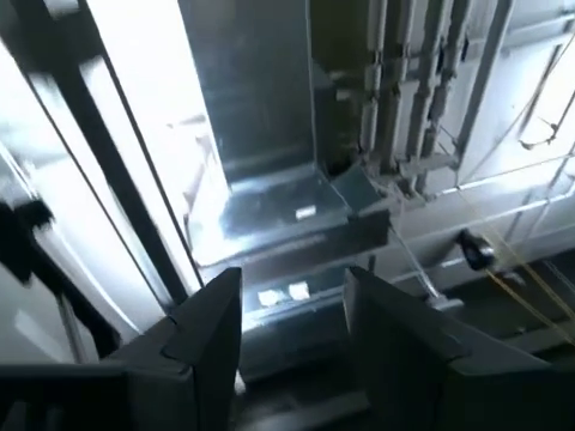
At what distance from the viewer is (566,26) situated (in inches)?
86.58

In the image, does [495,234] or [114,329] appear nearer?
[114,329]

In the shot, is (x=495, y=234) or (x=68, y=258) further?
(x=495, y=234)

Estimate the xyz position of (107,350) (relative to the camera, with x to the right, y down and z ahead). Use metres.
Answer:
(-0.427, 0.318, 0.885)

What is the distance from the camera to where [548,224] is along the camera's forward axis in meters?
3.617

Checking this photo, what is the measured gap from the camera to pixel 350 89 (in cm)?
184.5

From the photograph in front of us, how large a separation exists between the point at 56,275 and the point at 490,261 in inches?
135.28

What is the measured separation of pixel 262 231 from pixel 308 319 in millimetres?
1117

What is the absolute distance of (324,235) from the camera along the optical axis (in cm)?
221.3

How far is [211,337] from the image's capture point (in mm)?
64

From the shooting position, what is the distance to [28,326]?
226.2 cm

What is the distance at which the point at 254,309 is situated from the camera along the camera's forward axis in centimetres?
251.2

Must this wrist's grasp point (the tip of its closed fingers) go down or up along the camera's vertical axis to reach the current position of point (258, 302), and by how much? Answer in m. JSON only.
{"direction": "down", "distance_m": 0.535}

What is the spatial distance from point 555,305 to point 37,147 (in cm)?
430.8

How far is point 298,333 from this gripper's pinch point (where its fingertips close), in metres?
2.980

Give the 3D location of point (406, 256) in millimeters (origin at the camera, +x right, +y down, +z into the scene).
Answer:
(984, 344, 3310)

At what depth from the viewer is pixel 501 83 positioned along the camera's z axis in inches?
92.26

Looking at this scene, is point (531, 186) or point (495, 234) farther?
point (495, 234)

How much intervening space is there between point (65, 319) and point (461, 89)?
2.234m

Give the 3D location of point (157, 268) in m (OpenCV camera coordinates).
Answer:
(-0.508, 0.208, 1.480)

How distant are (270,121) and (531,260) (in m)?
3.614

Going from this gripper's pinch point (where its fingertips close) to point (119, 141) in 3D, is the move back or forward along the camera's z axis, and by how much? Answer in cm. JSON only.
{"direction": "forward", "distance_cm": 96.5}

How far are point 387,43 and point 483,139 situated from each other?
122.8 centimetres

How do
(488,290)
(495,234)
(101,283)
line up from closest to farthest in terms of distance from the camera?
(101,283), (495,234), (488,290)

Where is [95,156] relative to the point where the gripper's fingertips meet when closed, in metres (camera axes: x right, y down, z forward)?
(-0.552, -0.188, 0.957)

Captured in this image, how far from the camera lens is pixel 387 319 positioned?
0.080 metres

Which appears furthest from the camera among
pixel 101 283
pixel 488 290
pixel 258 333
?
pixel 488 290
